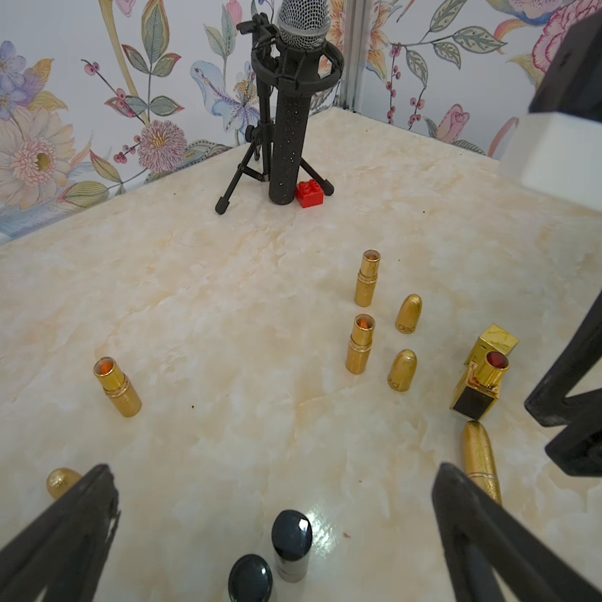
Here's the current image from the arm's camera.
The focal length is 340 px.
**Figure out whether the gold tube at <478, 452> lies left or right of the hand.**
right

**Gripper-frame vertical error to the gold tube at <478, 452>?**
113 mm down

